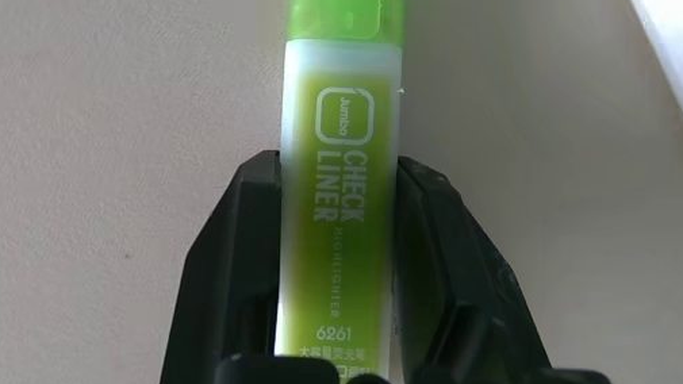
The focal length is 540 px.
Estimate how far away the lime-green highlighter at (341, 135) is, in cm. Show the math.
True size ≈ 2.3 cm
Endpoints: (281, 133), (396, 138)
Apparent size = √((396 − 281)² + (138 − 133)²) = 115 px
Distance = focal length × true size / apparent size = 540 × 2.3 / 115 = 10.8 cm
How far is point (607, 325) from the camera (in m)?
0.111
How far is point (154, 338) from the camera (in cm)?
11.7
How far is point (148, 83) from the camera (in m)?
0.118
